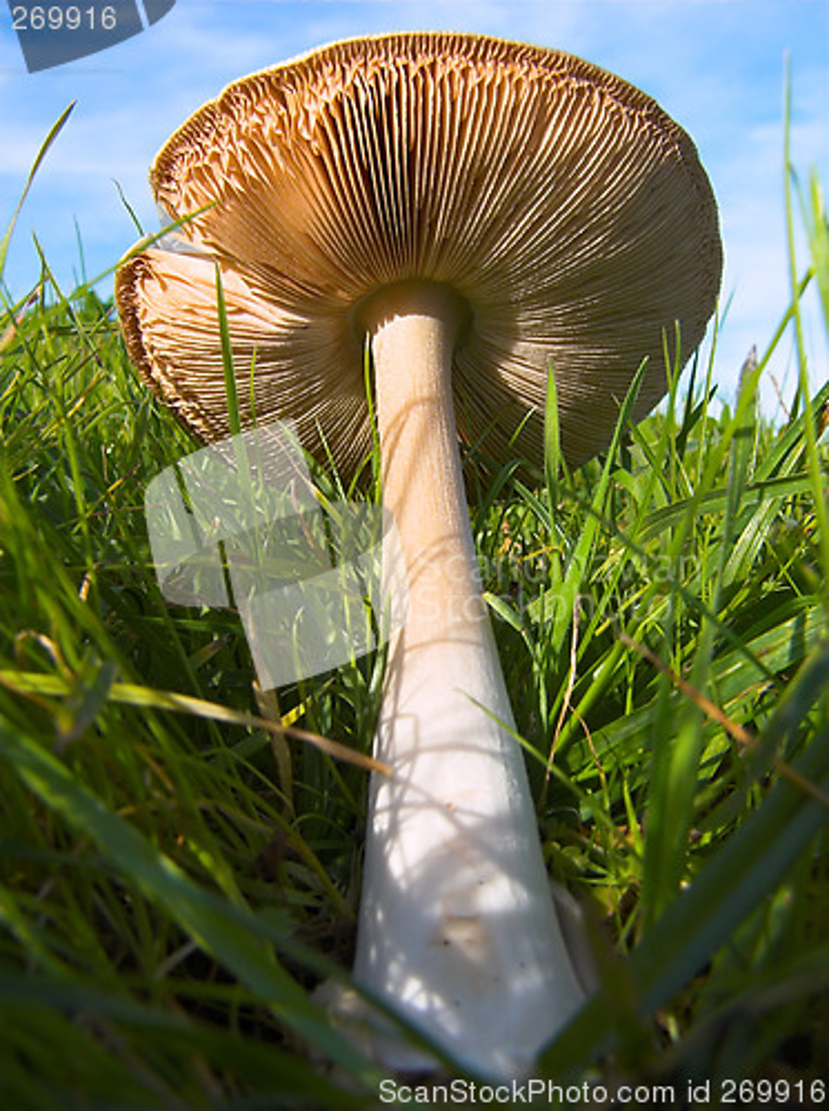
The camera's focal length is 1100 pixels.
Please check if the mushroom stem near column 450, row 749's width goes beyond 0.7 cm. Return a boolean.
true
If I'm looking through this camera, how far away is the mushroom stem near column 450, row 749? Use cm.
Estimated at 13.9 cm.
